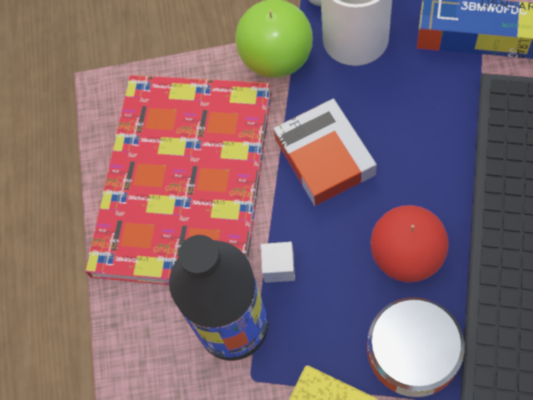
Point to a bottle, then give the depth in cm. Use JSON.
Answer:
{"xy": [219, 297], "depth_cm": 61.3}

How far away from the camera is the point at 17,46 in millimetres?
2092

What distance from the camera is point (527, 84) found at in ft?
2.72

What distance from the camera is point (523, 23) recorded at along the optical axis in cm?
83.1

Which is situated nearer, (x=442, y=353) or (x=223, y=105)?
(x=442, y=353)

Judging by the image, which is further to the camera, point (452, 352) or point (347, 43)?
point (347, 43)

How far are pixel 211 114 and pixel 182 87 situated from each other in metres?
0.05

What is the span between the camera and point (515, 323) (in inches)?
28.52

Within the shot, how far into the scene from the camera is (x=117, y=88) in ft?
2.92

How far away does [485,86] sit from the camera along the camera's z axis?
83.2 cm

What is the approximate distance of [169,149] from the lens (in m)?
0.83

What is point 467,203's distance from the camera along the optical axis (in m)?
0.80

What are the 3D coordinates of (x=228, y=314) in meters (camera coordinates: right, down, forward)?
(-0.030, 0.090, 0.625)

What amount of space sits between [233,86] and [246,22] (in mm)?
70

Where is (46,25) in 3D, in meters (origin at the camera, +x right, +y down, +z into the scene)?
(-0.583, -0.462, 2.112)

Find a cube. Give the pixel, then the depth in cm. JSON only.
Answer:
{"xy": [277, 262], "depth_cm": 75.6}

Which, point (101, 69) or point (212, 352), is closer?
point (212, 352)

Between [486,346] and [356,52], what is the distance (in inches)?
13.14

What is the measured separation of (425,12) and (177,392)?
0.47 meters
